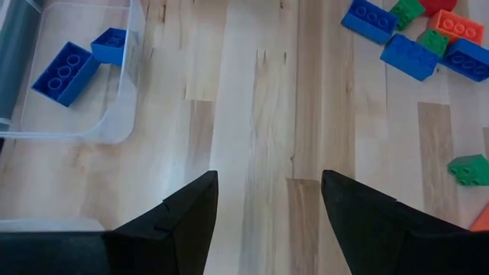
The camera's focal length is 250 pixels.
Q1. If a vertical line swept across the image from left to right, which would it hit last: the orange block located at [451, 24] or the blue block located at [62, 82]?
A1. the orange block

Q2. Which way would a fan aimed from the blue block located at [62, 82] at the orange block located at [451, 24] push the air, right or left as seen by the camera?
A2. right

Q3. Which of the blue brick located at [405, 54] or the long green studded brick located at [467, 167] survives longer if the picture is cropped upward from its bottom?
A3. the blue brick

